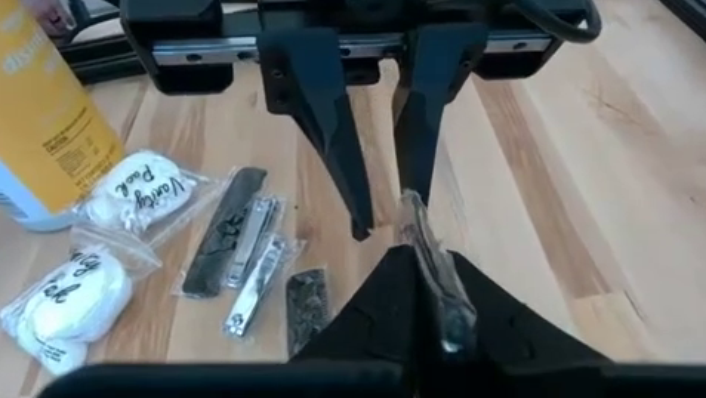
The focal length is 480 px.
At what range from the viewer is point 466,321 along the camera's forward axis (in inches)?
2.82

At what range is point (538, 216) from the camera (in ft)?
1.133

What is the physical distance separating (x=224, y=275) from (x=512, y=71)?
24.6 cm

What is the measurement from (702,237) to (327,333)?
1.115 ft

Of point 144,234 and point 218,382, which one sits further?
point 144,234

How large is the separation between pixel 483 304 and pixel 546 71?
43.3 cm

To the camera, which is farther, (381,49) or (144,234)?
(144,234)

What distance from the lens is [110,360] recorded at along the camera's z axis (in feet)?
1.097

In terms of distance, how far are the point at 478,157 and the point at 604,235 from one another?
0.378 ft

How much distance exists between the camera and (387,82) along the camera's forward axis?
48.5 centimetres

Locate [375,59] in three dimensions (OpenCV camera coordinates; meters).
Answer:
(0.010, -0.062, 0.212)

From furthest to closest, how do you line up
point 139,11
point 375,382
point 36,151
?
1. point 36,151
2. point 139,11
3. point 375,382

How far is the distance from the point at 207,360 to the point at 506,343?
0.297 metres

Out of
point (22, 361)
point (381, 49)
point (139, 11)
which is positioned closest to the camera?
point (139, 11)

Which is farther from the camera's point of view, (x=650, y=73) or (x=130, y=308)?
(x=650, y=73)

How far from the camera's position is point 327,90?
17.9 centimetres

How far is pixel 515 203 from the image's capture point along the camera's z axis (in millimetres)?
357

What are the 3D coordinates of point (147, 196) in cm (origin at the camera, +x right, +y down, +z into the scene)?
(-16.4, -0.3, 39.2)

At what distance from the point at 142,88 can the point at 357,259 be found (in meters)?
0.365

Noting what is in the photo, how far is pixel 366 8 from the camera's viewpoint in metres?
0.189

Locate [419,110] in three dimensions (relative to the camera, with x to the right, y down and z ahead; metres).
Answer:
(0.026, -0.034, 0.183)

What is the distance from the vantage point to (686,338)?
0.893 ft

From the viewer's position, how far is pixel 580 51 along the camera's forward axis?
46.2 cm
